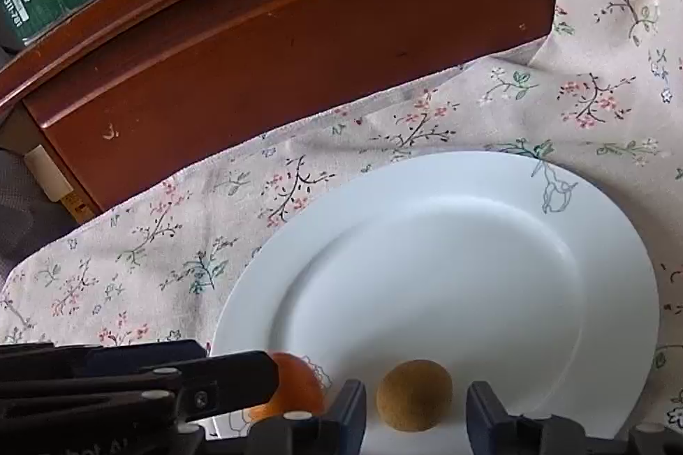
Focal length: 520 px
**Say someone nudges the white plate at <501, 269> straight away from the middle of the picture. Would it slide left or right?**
Right.

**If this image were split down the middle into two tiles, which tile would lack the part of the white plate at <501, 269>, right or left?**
Left.

